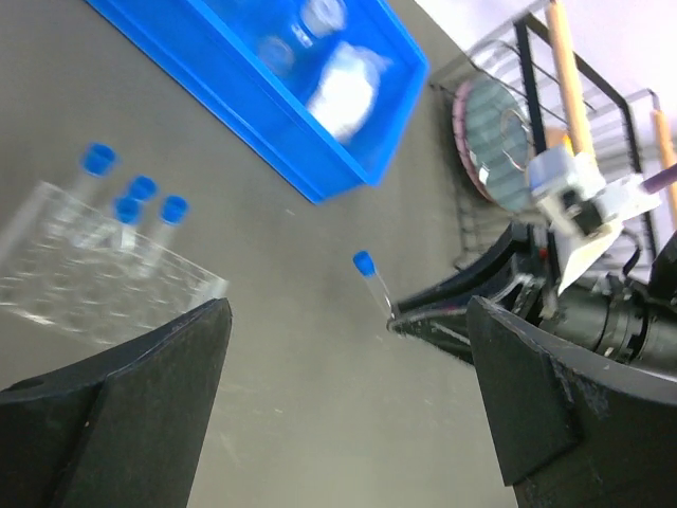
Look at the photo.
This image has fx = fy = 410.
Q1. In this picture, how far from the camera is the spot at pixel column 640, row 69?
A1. 719 millimetres

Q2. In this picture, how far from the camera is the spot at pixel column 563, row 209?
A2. 219 millimetres

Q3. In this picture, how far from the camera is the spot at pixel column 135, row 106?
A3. 324 millimetres

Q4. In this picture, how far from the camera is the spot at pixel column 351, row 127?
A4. 417 millimetres

